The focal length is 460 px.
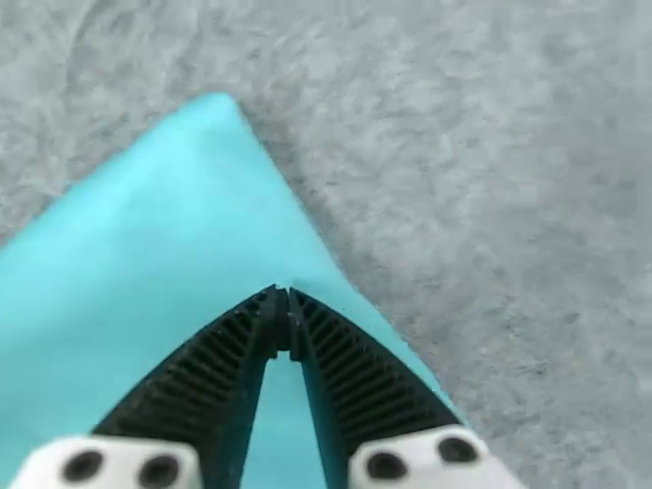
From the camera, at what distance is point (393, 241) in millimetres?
158

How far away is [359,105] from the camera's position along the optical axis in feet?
0.471

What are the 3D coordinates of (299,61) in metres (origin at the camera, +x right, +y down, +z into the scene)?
(-0.006, -0.053, 0.139)

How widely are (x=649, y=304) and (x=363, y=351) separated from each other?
5.14 inches

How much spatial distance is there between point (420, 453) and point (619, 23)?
0.140 metres

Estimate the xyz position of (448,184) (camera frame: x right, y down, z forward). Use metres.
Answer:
(0.043, -0.018, 0.153)

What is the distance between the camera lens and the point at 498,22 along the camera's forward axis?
0.138m

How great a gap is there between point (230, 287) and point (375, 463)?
7.8 cm

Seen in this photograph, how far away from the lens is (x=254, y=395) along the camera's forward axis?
10.4 cm

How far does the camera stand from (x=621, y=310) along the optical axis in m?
0.171

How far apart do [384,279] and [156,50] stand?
103 millimetres

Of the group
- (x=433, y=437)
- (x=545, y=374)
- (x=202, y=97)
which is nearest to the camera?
(x=433, y=437)

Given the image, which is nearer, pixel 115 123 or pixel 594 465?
pixel 115 123

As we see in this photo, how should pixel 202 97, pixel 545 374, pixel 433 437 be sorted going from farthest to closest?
1. pixel 545 374
2. pixel 202 97
3. pixel 433 437

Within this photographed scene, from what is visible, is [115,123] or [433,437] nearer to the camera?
[433,437]

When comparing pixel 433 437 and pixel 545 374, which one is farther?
pixel 545 374

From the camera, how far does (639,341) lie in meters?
0.176

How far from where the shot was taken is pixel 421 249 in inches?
6.26

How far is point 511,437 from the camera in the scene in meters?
0.189

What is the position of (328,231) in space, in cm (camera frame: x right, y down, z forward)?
(0.3, -0.2, 15.5)

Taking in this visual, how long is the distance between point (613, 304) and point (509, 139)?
0.250ft

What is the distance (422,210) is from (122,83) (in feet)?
0.333

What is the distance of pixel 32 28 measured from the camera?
133 millimetres
